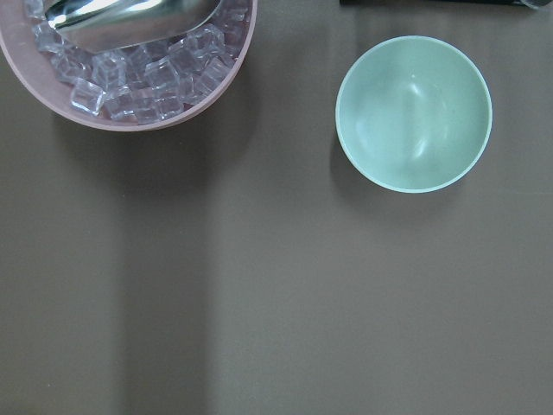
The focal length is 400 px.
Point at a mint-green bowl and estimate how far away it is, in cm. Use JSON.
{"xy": [413, 105], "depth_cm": 39.6}
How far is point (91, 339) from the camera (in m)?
0.396
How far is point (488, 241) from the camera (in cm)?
40.3
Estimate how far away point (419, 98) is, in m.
0.395
